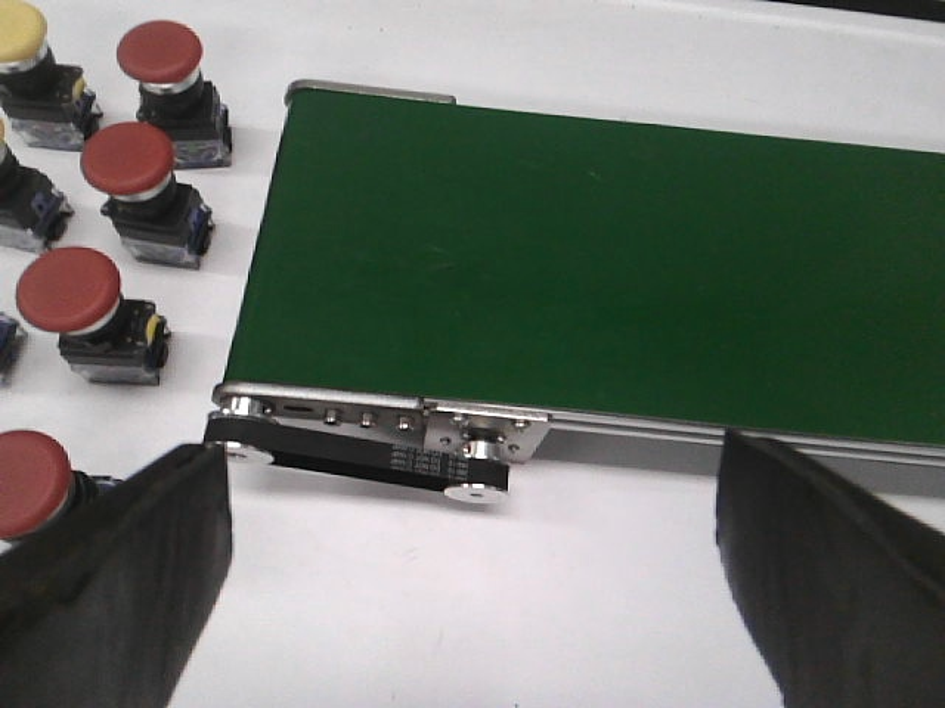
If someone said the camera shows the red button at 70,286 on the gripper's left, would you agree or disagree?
agree
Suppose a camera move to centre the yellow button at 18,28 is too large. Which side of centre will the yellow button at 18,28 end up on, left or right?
right
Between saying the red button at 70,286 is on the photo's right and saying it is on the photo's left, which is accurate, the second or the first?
the second
